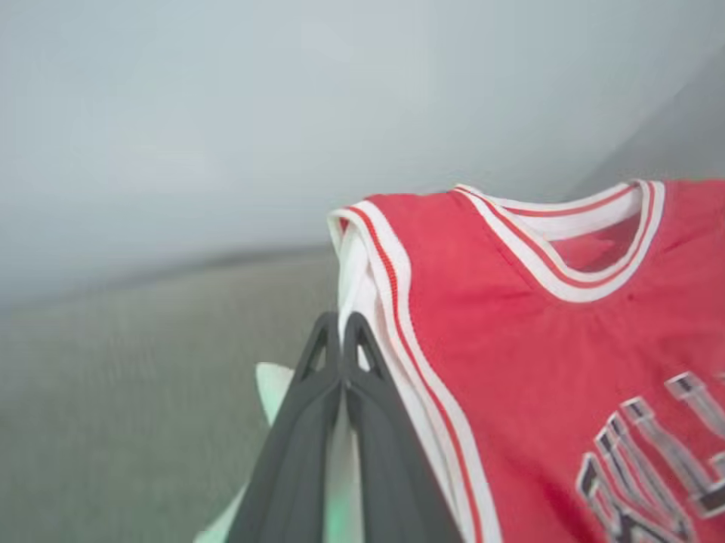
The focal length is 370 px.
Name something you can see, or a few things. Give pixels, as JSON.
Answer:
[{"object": "plain pale grey wall", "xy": [168, 113]}, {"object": "red jersey garment", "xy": [546, 340]}]

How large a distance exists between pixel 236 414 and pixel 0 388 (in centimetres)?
10.9

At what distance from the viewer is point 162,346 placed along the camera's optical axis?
0.633 feet

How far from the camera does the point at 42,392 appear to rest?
0.162m

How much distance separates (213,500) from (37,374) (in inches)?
4.12

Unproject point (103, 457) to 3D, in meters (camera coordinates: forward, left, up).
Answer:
(0.154, 0.115, -0.083)

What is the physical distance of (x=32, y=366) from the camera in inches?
6.58

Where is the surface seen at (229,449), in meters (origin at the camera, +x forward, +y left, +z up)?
(0.172, 0.064, -0.086)

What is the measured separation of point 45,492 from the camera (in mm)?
140

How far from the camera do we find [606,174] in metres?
0.542

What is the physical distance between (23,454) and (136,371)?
5.5 cm

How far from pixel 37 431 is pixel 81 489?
3.4cm

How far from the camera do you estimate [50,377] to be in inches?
6.57

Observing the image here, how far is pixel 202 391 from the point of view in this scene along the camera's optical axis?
185 millimetres

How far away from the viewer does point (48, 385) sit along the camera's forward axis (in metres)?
0.164
